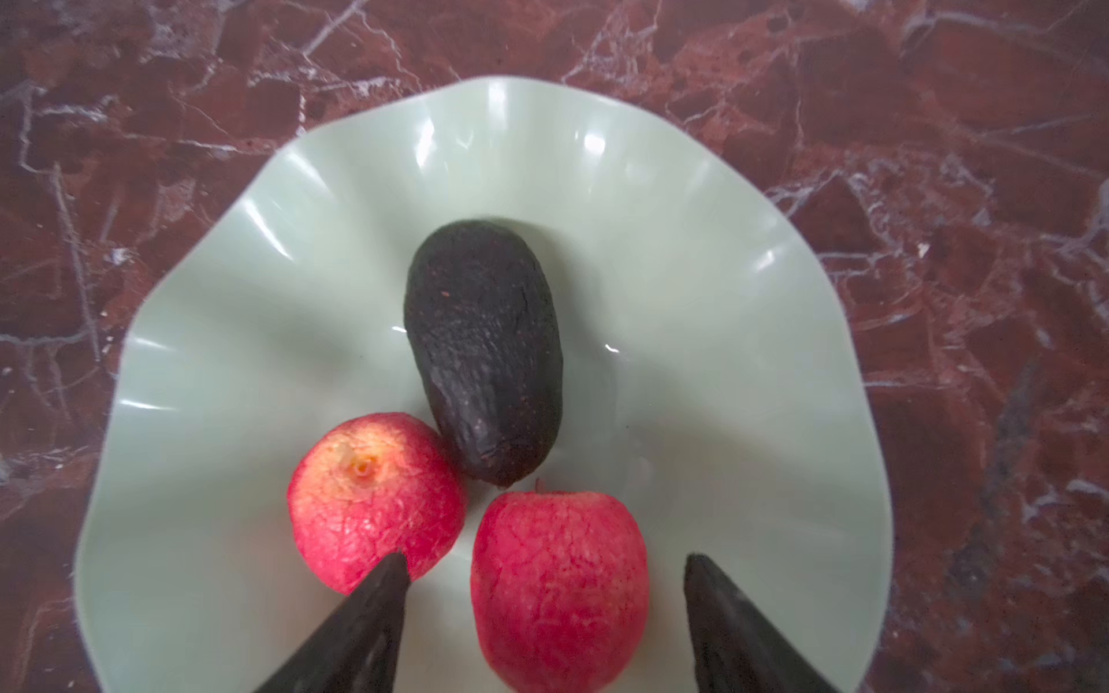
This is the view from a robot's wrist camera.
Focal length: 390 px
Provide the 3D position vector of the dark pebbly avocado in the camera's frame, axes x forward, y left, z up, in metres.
(0.125, 0.018, 0.000)
